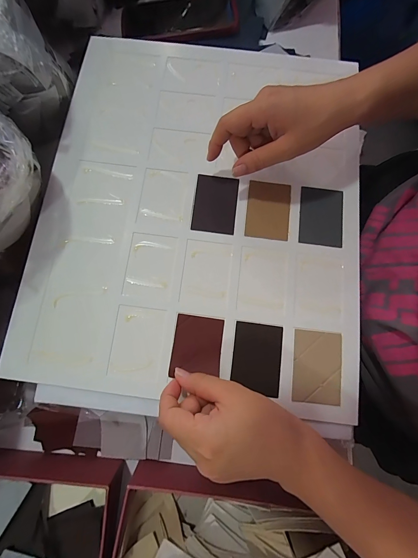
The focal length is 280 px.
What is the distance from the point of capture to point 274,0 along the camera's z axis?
1.300 ft

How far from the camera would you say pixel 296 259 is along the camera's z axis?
31.1 centimetres

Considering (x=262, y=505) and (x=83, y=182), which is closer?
(x=262, y=505)

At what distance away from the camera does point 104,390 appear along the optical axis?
0.278 m

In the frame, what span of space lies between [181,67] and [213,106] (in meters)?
0.076

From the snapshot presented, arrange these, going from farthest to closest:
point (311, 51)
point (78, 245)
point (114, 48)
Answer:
point (311, 51) → point (114, 48) → point (78, 245)

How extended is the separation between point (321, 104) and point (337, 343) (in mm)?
225

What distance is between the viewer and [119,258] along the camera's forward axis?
30.3cm

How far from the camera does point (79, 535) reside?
0.281 meters

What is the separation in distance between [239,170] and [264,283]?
0.396 ft

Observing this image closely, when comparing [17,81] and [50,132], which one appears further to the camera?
[50,132]

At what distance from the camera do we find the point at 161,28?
454 mm

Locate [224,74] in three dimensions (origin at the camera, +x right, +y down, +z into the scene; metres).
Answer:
(0.019, -0.259, 0.347)

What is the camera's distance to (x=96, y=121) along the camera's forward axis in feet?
1.093

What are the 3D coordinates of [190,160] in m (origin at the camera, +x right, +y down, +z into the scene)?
(-0.022, -0.140, 0.326)

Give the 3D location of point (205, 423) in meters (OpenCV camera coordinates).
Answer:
(-0.003, 0.107, 0.216)

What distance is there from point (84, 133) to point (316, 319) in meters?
0.339

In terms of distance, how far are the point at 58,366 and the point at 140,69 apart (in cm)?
37.2

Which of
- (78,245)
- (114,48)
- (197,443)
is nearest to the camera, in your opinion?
(197,443)

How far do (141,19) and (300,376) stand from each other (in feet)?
1.855

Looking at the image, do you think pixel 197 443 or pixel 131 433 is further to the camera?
pixel 131 433

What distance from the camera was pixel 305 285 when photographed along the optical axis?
0.307 metres

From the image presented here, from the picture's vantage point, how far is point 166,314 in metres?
0.292
